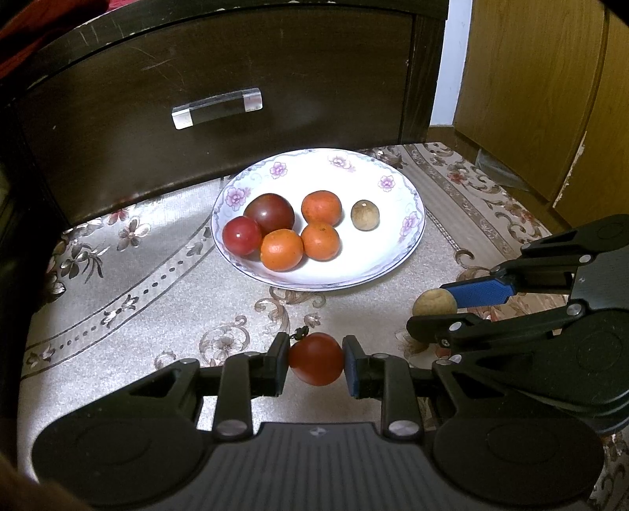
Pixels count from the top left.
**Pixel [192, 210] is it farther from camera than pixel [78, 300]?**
yes

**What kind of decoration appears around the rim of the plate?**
The rim is decorated with pink and purple floral motifs.

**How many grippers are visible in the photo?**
Two grippers.

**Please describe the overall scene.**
A black gripper in the foreground holds a small red tomato above a pale, patterned cloth, while a second gripper on the right is near a small tan round item. Behind them is a white plate with several small round fruits in red, orange and tan. Dark and lighter brown furniture stands in the background.

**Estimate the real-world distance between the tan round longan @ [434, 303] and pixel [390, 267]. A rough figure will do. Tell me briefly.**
4 cm

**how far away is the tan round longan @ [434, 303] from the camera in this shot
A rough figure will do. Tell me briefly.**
Depth: 17 cm.

